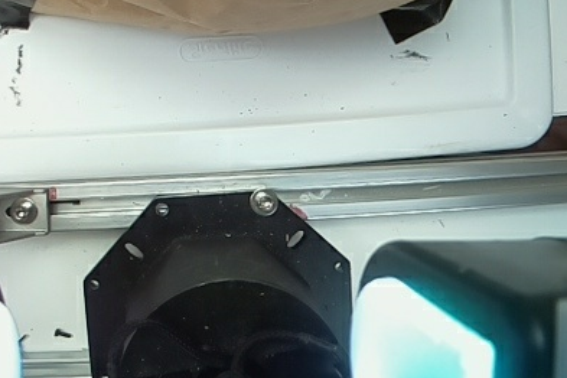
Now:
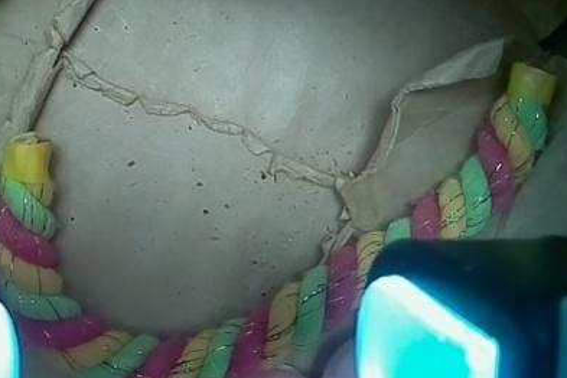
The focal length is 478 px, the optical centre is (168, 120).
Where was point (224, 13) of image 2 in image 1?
out of view
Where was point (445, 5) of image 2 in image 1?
out of view
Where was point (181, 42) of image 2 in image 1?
out of view
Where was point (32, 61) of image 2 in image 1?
out of view
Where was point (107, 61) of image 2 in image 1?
out of view
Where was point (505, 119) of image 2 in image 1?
out of view
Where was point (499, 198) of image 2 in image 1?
out of view
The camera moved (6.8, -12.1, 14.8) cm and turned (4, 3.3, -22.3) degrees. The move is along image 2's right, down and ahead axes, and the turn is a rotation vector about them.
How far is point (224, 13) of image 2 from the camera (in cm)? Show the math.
Match in image 1: out of view, so can't triangulate
Depth ≈ 15.8 cm
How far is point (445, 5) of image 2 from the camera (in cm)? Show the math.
Match in image 1: out of view, so can't triangulate
Depth ≈ 15.8 cm
